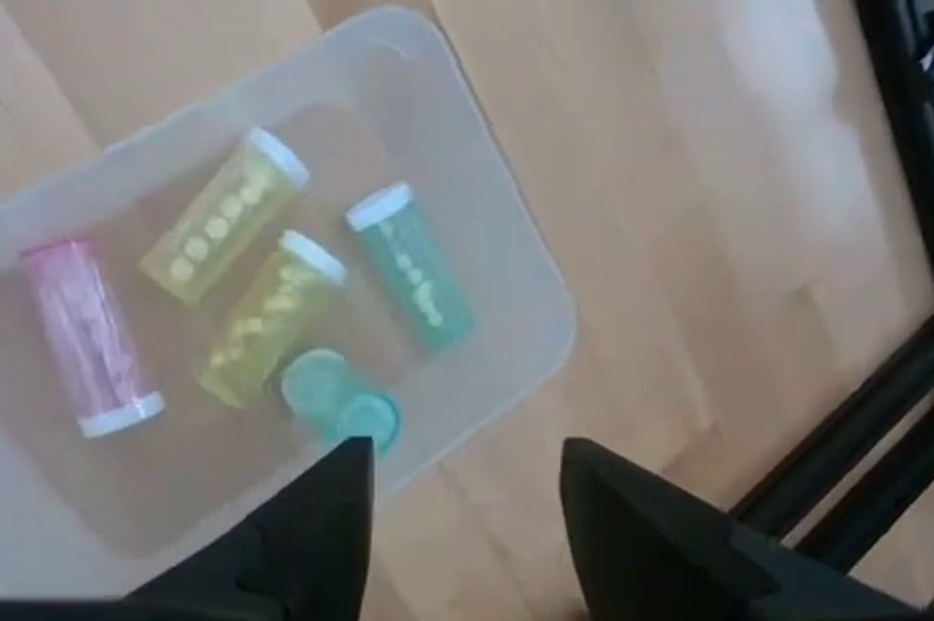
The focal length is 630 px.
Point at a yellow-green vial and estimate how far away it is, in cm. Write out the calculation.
Location: (258, 179)
Edges: (198, 195), (251, 239)
Apparent size = √((251 - 198)² + (239 - 195)²) = 69 px
Real size ≈ 2.3 cm
Depth = focal length × real size / apparent size = 630 × 2.3 / 69 = 21.0 cm
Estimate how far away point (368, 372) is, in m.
0.258
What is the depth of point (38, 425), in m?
0.215
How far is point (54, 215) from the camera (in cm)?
21.1
